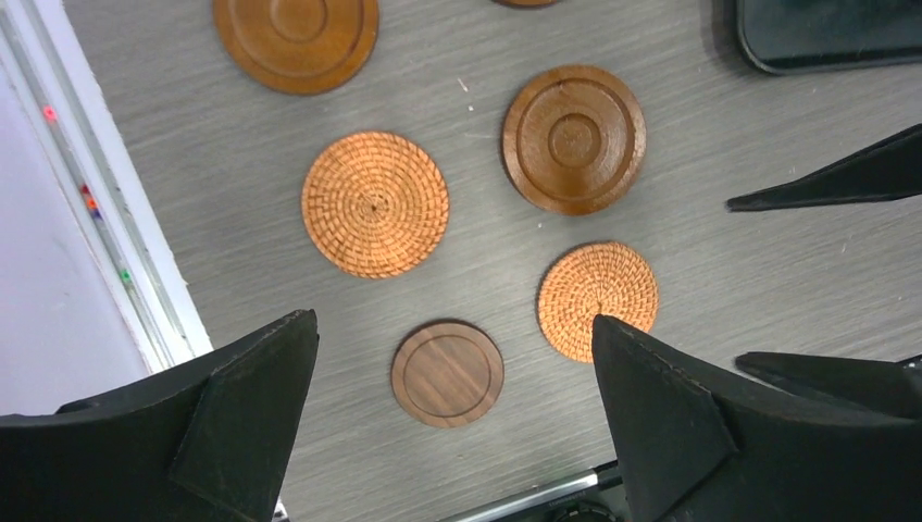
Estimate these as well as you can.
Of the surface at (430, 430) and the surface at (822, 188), the surface at (430, 430) is lower.
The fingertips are 8.5 in off the table.
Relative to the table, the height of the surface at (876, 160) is 8.5 in.
